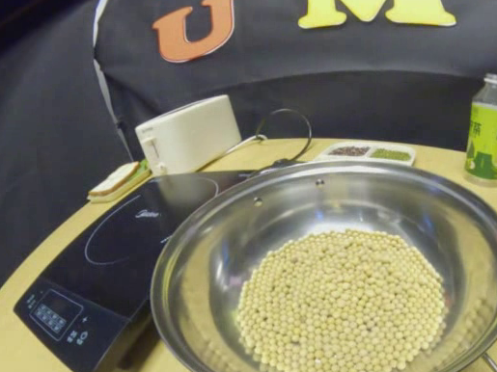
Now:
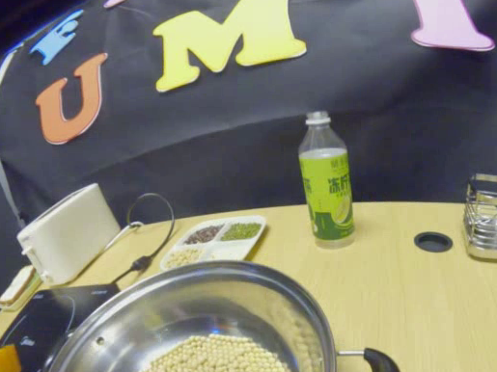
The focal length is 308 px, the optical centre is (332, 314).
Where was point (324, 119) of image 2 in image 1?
out of view
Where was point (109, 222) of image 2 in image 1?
[233, 130]
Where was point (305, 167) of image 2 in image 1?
[478, 113]
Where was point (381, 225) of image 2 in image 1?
out of view
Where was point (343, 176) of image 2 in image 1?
out of view
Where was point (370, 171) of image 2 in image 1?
out of view
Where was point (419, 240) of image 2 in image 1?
out of view
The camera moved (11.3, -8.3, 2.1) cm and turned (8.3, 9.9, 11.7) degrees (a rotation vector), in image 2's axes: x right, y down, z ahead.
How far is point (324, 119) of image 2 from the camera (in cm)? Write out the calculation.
Match in image 1: out of view, so can't triangulate
Estimated depth ≈ 30.3 cm
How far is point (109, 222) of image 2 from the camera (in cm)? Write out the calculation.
Match in image 1: (233, 130)
Lens distortion: too large to triangulate
Estimated depth ≈ 55.2 cm
